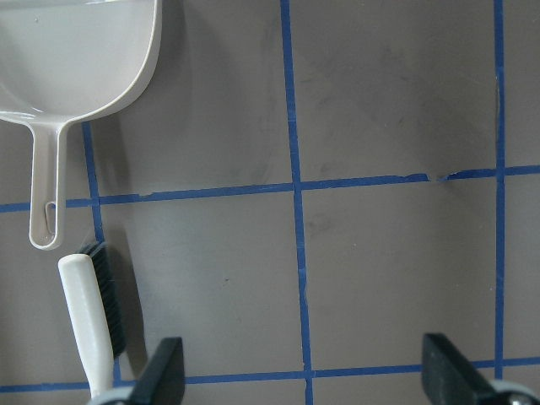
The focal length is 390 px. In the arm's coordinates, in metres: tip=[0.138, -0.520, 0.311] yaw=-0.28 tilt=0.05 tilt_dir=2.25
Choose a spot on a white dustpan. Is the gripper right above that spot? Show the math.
White dustpan: pixel (76, 51)
Where the gripper would land: (292, 233)
Gap right in the image ≈ -0.247 m
Gap up in the image ≈ 0.217 m
Image right, in the arm's axes = (cos(yaw), sin(yaw)) = (cos(-0.28), sin(-0.28)) = (0.961, -0.276)
Image up, in the arm's axes = (-sin(yaw), cos(yaw)) = (0.276, 0.961)
Move = gap right × image right + gap up × image up = -0.247 × (0.961, -0.276) + 0.217 × (0.276, 0.961) = (-0.177, 0.277) m
Goal = tip + move = (0.138, -0.520) + (-0.177, 0.277) = (-0.039, -0.243) m
Distance to move = √((-0.177)² + 0.277²) = 0.329 m
Lined up (within 0.02 m)? 0.329 ≥ 0.02, so no
